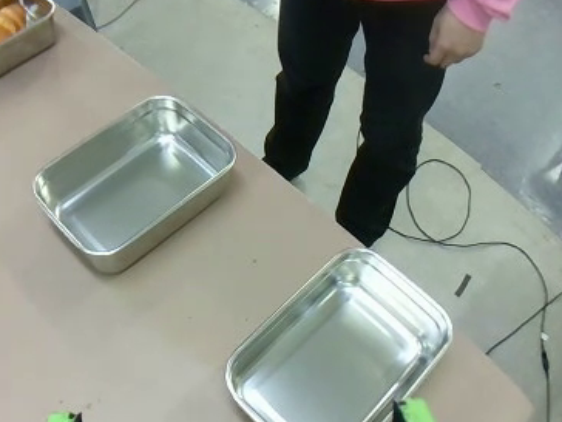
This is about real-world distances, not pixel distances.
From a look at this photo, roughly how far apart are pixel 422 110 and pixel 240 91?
97.0 centimetres

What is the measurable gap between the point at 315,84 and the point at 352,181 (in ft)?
0.896

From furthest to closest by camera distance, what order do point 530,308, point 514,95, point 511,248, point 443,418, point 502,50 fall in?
point 502,50 > point 514,95 > point 511,248 > point 530,308 > point 443,418

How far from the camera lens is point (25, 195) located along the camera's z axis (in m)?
0.560

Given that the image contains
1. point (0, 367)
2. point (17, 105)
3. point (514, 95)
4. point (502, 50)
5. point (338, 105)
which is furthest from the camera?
point (502, 50)

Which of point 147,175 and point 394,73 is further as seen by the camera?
point 394,73

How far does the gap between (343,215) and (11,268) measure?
43.17 inches

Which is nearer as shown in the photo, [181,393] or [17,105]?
[181,393]

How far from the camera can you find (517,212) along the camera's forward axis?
5.968ft

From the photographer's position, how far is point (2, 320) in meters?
0.478

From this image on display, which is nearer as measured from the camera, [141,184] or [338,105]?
[141,184]

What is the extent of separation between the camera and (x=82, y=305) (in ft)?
1.638

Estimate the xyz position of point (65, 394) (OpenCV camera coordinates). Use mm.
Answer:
(-190, 162, 449)

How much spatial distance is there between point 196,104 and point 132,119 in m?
1.388

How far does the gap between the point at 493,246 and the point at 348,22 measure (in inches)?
38.32

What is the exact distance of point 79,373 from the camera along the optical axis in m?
0.462

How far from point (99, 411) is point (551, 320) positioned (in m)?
1.548

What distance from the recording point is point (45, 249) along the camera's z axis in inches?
20.74

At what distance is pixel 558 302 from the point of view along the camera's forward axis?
5.376ft

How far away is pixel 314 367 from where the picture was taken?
19.59 inches

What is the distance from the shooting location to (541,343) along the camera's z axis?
155.0cm

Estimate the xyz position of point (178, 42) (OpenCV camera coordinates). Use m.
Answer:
(-0.389, -0.669, 2.104)

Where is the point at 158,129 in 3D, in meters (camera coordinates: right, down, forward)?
(-0.134, -0.092, 0.601)
